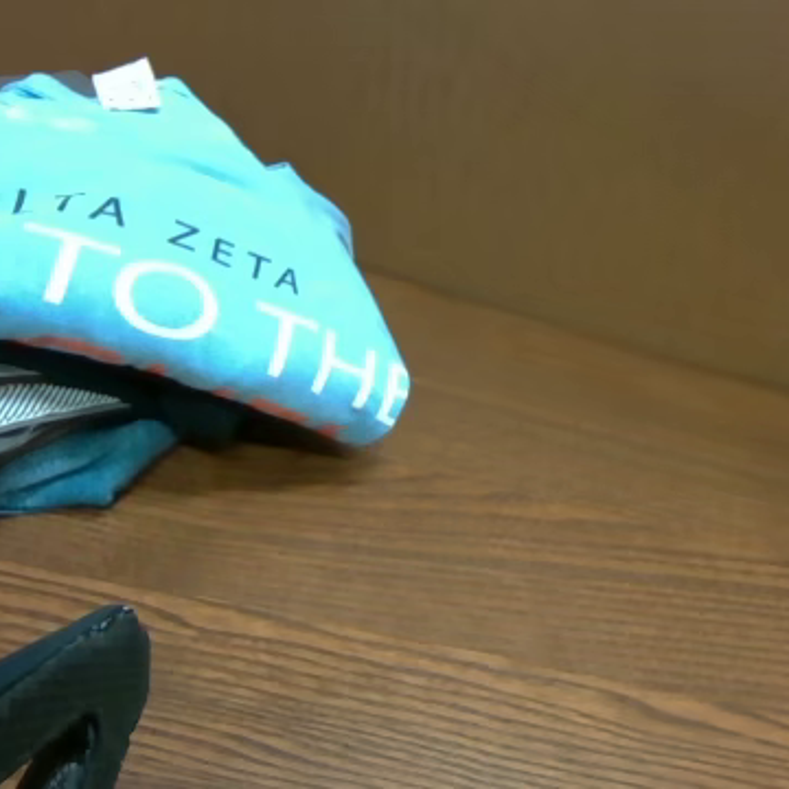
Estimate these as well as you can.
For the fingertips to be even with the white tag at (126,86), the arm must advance 29.8cm.
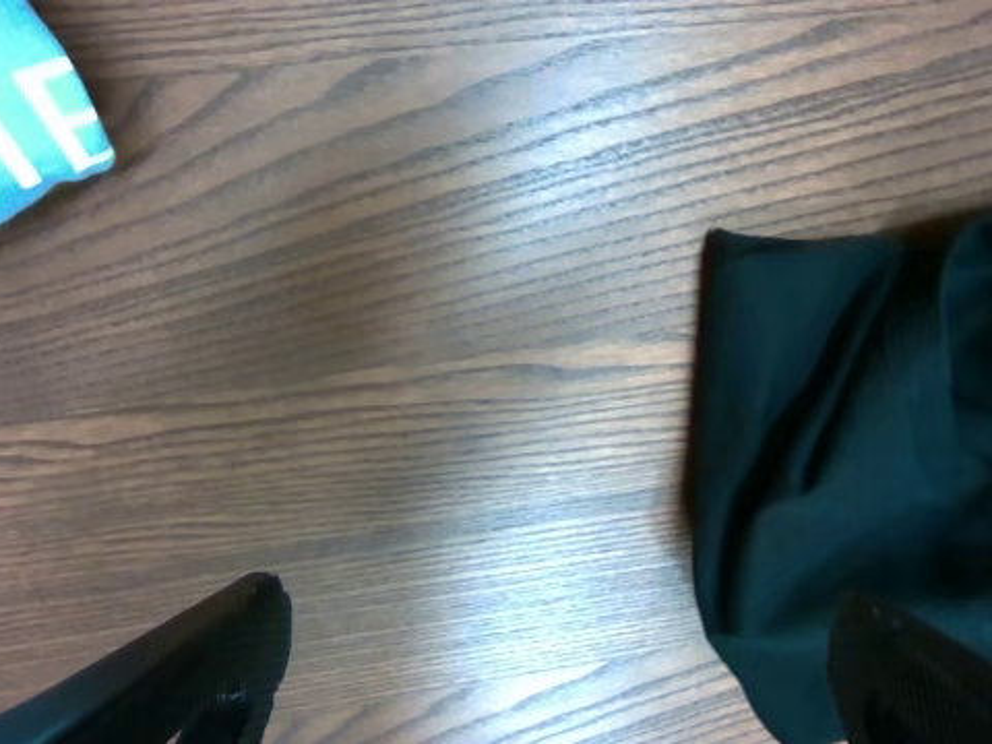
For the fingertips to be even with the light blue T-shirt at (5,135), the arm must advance 12.6cm.
